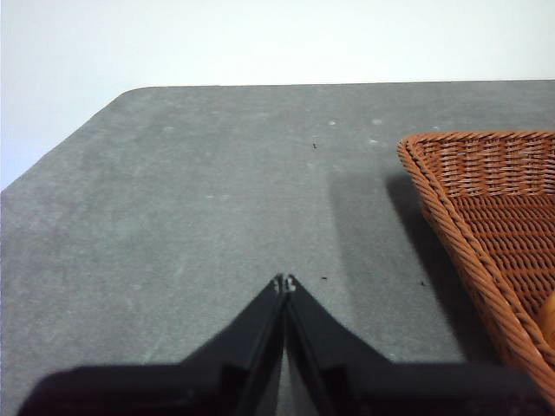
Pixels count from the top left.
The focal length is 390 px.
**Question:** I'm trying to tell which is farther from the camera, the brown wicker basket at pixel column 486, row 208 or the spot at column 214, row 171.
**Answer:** spot at column 214, row 171

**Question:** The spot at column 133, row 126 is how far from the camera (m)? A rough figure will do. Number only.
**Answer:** 0.57

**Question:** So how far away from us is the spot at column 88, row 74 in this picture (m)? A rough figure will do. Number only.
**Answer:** 0.71

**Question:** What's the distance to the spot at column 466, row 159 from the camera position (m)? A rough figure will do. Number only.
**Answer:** 0.37

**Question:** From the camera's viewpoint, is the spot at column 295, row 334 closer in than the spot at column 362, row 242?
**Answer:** Yep.

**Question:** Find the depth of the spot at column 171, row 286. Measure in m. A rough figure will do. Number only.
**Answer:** 0.30

